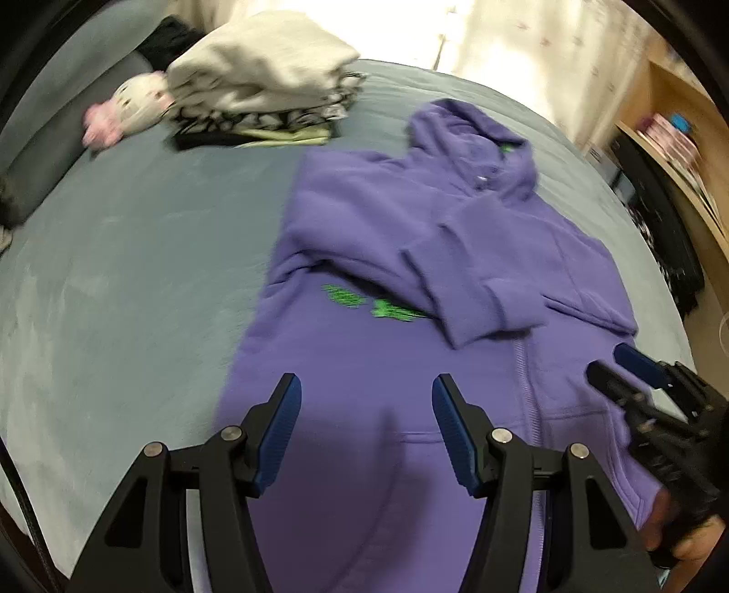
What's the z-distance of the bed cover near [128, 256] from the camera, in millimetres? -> 204 millimetres.
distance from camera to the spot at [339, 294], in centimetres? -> Looks like 21.4 centimetres.
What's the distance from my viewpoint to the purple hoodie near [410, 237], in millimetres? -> That's 235 millimetres.
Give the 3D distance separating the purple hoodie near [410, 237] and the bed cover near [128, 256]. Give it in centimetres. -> Somewhere around 27.9 centimetres.
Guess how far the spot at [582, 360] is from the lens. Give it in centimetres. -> I'd say 22.7 centimetres.
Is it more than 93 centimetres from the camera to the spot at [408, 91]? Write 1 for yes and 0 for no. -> 0
